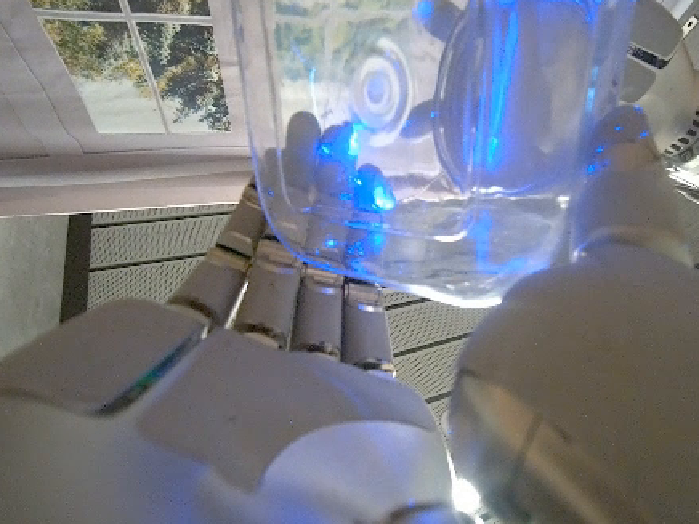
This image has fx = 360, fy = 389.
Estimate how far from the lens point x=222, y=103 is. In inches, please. Around 27.9in
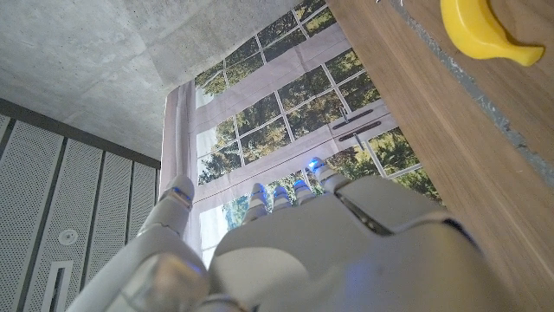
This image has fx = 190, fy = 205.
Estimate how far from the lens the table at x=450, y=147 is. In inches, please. Around 14.1in
